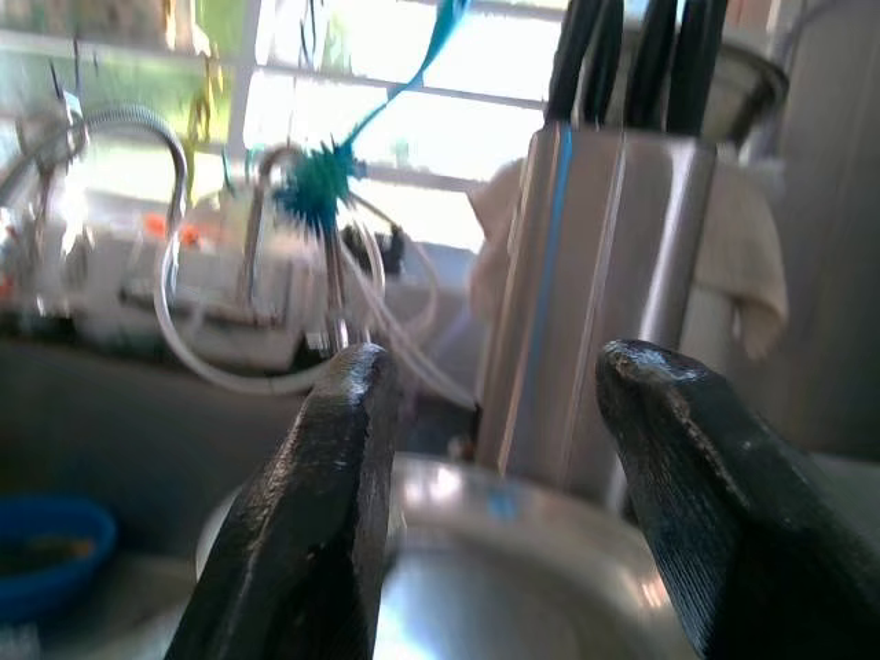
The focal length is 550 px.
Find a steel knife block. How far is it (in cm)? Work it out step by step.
Position in the image: (607, 227)
Edge pixels: (504, 294), (681, 330)
Apparent span = √((681 − 504)² + (330 − 294)²) = 181 px
True span ≈ 10.6 cm
Distance from the camera = focal length × true span ÷ apparent span = 550 × 10.6 ÷ 181 = 32.2 cm
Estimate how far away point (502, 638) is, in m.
0.220
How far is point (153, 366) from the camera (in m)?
0.602
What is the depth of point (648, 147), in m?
0.307
